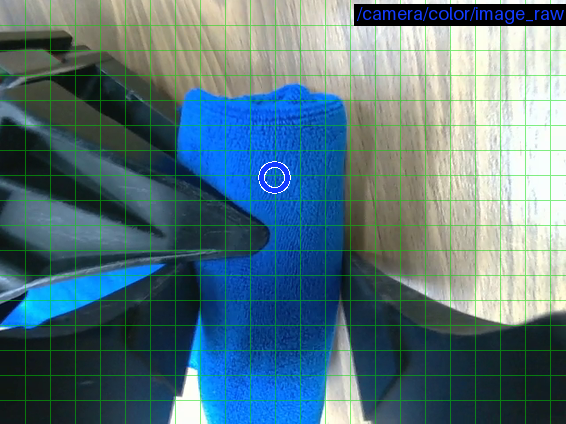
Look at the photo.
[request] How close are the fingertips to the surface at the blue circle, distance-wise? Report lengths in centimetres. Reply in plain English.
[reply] roughly 5.4 cm
